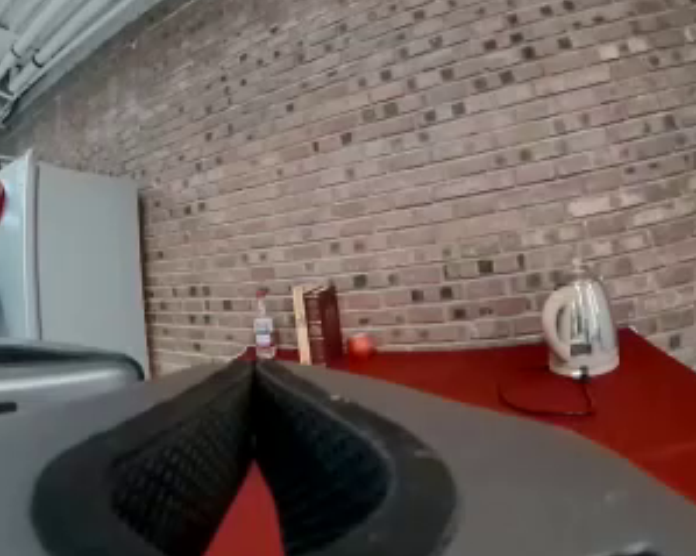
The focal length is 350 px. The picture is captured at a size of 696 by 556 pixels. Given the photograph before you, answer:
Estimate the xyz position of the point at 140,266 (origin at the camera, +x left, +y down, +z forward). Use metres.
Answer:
(0.942, -0.020, 1.448)

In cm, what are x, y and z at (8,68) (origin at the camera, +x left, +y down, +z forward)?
(208.3, -122.9, 126.5)

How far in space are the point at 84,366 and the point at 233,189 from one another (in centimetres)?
121.9

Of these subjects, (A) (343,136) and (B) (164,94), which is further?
(B) (164,94)

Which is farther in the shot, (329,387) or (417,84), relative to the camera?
(417,84)

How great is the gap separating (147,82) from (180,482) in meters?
1.839

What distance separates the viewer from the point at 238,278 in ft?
4.209

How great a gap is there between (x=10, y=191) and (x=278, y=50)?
3.806 ft

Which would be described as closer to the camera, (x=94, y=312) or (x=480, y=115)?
(x=480, y=115)

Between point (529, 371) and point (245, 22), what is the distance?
4.991 ft

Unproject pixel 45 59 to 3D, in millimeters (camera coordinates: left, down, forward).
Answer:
(1778, -1257, 1319)

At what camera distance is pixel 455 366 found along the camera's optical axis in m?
0.940

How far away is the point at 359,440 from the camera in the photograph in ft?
0.262

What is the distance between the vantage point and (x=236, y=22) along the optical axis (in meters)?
1.153

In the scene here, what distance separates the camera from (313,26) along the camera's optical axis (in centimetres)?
106.8

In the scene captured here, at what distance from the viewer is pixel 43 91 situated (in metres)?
1.685

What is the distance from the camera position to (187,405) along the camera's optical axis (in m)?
0.085

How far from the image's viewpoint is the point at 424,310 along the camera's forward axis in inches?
43.10

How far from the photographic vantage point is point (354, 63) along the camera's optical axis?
3.443 ft

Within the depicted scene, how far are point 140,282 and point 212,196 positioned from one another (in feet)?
1.697

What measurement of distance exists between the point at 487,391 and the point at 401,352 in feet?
1.276

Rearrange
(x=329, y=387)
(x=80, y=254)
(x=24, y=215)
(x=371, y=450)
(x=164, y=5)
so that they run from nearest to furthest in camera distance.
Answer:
1. (x=371, y=450)
2. (x=329, y=387)
3. (x=24, y=215)
4. (x=80, y=254)
5. (x=164, y=5)

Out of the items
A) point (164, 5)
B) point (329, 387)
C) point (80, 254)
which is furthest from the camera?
point (164, 5)
